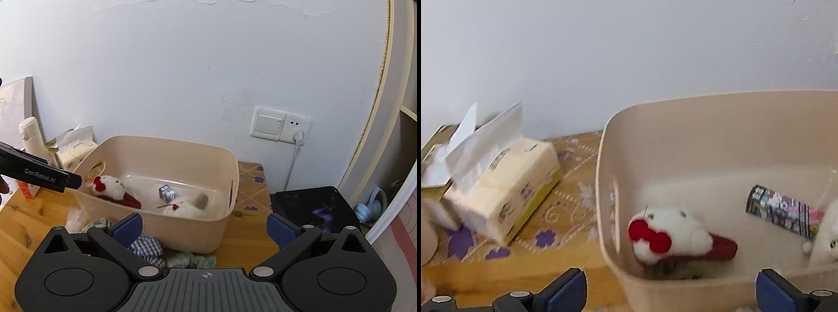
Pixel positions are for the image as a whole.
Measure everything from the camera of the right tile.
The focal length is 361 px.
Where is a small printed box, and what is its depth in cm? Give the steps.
Pixel: (784, 209)
Endpoints: (777, 226), (790, 197)
Size in the image = √((790 − 777)² + (226 − 197)²) = 32 px
True size ≈ 3.4 cm
Distance from the camera = focal length × true size ÷ size in the image = 361 × 3.4 ÷ 32 = 38.4 cm
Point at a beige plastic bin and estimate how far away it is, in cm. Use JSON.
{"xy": [721, 301], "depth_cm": 23.9}
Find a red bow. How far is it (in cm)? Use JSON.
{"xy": [660, 242], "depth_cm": 28.9}
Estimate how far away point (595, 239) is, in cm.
38.5
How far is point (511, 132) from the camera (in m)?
0.39
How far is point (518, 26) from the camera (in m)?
0.38
